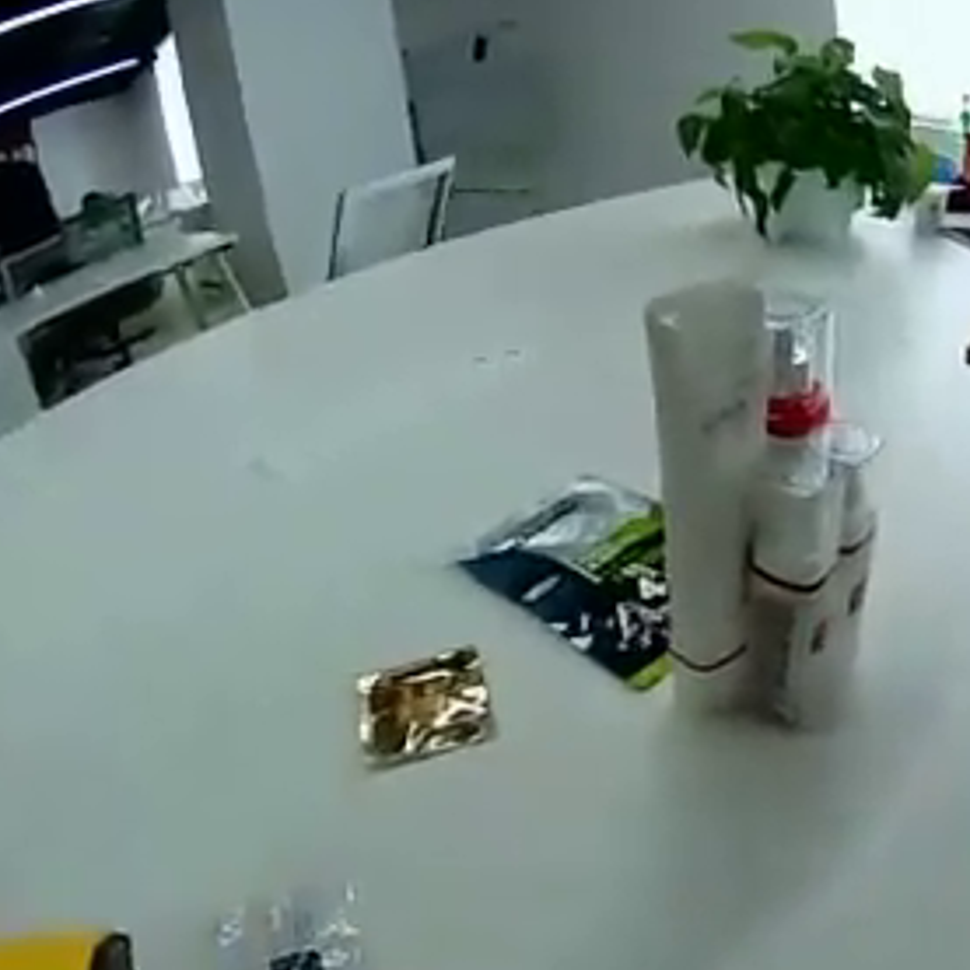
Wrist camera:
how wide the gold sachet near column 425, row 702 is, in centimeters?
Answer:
Approx. 6.5 centimeters.
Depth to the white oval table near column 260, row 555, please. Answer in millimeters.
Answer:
Approx. 472 millimeters.
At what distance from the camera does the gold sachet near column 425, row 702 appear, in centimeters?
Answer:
Approx. 34.9 centimeters.
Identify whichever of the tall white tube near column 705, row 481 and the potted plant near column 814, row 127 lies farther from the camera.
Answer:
The potted plant.
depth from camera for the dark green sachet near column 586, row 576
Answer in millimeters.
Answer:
Approx. 408 millimeters.
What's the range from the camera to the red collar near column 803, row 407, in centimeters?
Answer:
Approx. 27.0 centimeters.
